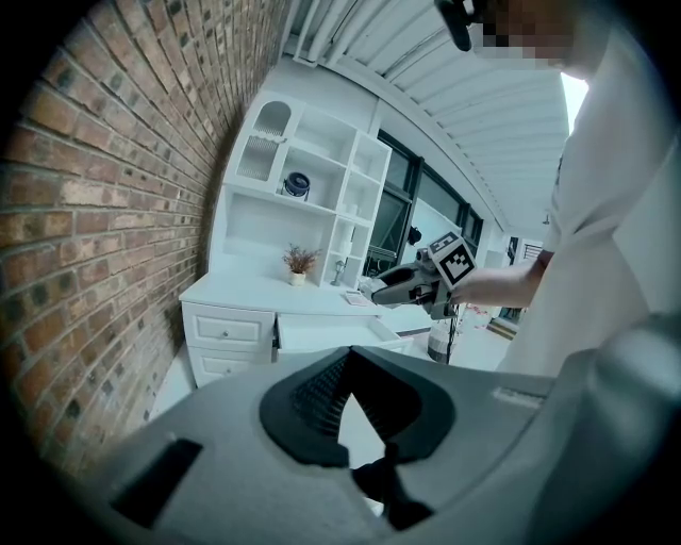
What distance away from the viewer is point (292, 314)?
696 mm

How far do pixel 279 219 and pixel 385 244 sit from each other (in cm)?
145.5

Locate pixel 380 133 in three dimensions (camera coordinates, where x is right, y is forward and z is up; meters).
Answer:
(0.464, 1.638, 1.731)

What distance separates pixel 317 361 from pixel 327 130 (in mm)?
1412

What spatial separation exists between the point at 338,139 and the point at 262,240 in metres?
0.98

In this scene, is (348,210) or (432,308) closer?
(432,308)

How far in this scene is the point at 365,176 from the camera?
1.02 m

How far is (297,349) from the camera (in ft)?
1.55

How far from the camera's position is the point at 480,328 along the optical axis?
273.1cm

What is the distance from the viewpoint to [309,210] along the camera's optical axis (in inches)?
43.57

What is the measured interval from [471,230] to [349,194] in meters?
3.56

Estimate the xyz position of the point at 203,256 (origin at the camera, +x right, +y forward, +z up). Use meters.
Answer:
(-0.982, 0.916, 0.102)

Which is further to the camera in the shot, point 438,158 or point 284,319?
point 438,158

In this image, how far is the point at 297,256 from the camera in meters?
0.98

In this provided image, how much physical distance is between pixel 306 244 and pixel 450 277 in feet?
3.69

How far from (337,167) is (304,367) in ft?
3.84

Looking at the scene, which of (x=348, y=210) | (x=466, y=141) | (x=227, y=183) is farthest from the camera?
(x=466, y=141)

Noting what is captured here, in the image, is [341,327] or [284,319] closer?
[284,319]

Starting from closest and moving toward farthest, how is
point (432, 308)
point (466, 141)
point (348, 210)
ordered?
point (432, 308), point (348, 210), point (466, 141)

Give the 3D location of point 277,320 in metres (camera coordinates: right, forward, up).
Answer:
(-0.290, 0.656, -0.221)

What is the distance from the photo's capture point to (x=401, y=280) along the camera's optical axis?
334 mm

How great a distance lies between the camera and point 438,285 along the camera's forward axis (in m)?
0.26

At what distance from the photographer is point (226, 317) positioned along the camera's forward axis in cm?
55.3
